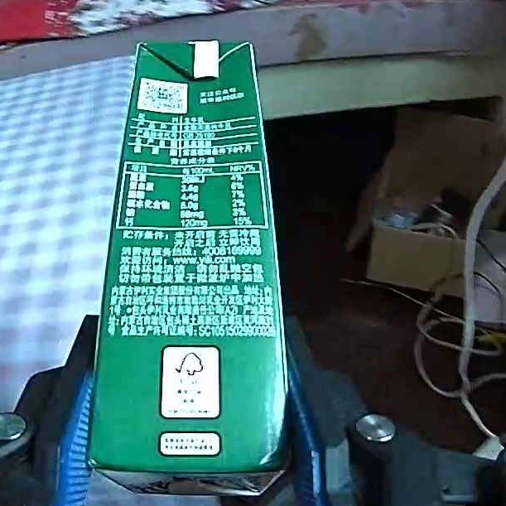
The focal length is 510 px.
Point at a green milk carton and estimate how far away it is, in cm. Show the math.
Position in the image: (194, 276)
Edges: (107, 255), (278, 271)
Apparent size = √((278 - 107)² + (271 - 255)²) = 172 px
Actual size ≈ 3.7 cm
Distance from the camera = focal length · actual size / apparent size = 510 · 3.7 / 172 = 11.0 cm
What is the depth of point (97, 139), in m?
0.498
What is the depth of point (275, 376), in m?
0.093
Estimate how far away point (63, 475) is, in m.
0.071
